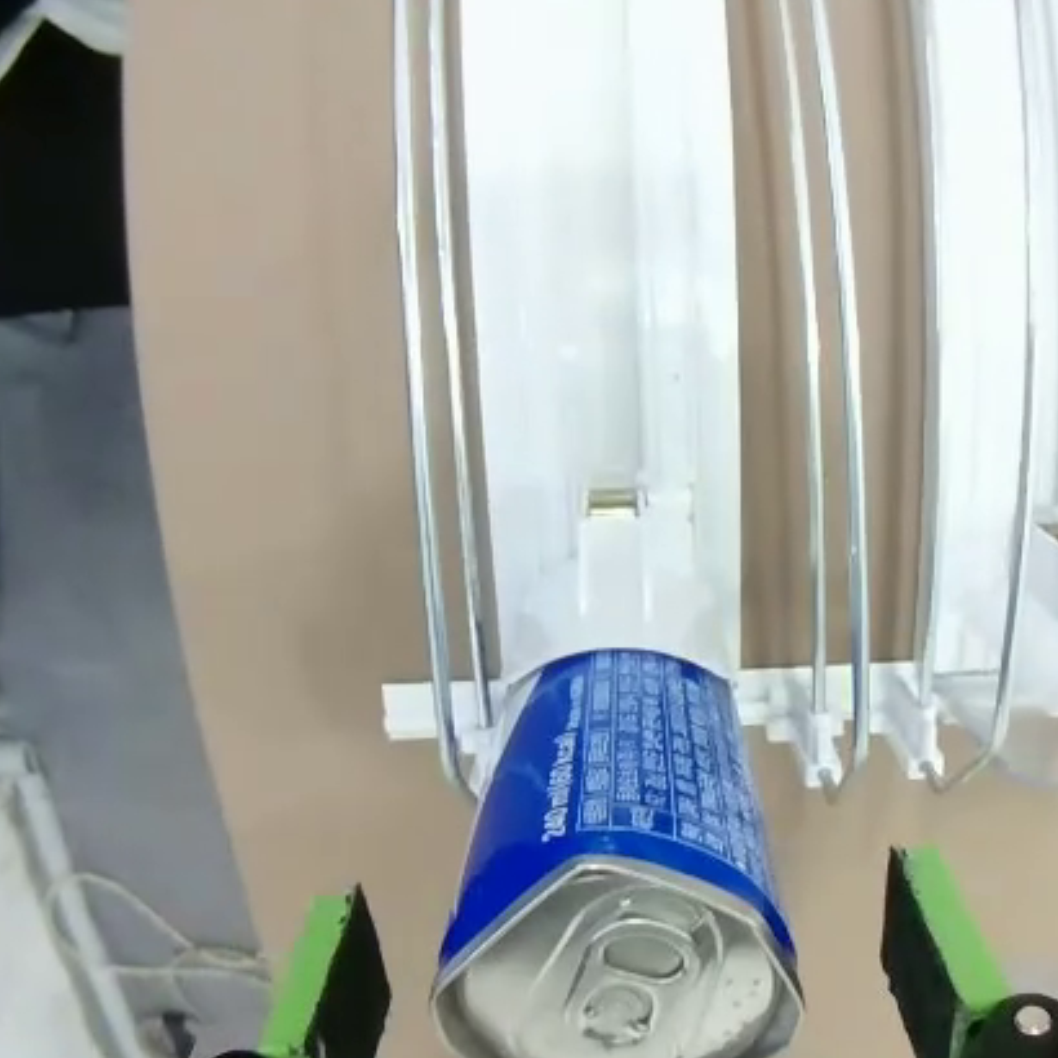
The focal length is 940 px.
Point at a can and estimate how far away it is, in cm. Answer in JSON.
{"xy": [620, 979], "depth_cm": 11.8}
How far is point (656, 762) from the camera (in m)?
0.133
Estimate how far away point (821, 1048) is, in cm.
30.6
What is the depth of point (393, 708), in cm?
26.2
